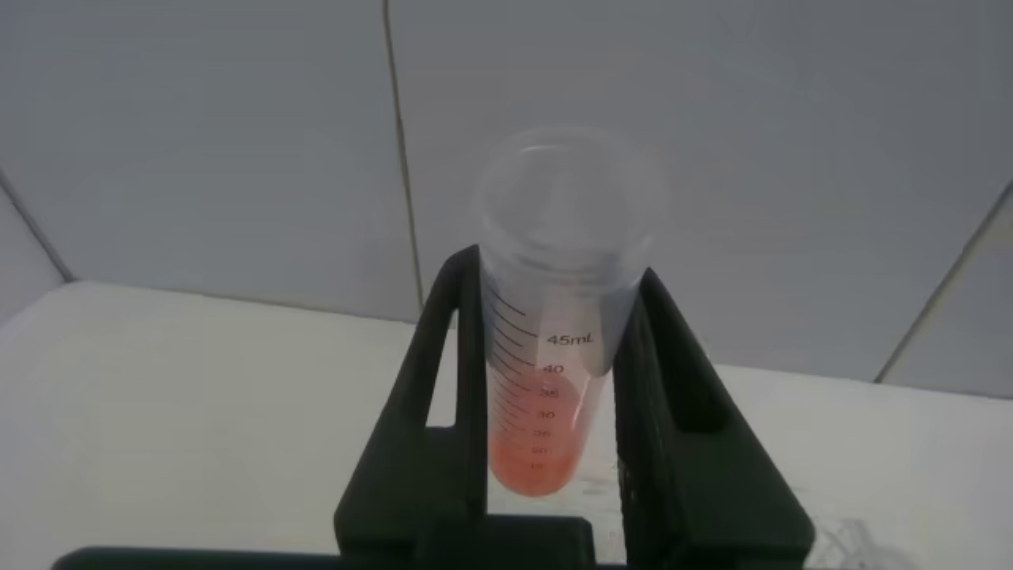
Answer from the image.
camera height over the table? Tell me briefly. The lens's height over the table is 332 millimeters.
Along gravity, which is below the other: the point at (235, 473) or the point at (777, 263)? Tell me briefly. The one that's lower is the point at (235, 473).
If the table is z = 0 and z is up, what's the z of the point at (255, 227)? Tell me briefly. Measured up from the table, the point at (255, 227) is at 87 millimeters.
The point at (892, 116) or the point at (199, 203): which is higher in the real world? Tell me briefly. Of the point at (892, 116) and the point at (199, 203), the point at (892, 116) is higher.
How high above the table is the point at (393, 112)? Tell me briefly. Relative to the table, the height of the point at (393, 112) is 196 millimeters.
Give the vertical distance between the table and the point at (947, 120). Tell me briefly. The point at (947, 120) is 218 millimeters above the table.
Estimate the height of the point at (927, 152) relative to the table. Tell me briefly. Measured up from the table, the point at (927, 152) is at 198 millimeters.
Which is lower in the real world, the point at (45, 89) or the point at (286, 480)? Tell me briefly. The one that's lower is the point at (286, 480).
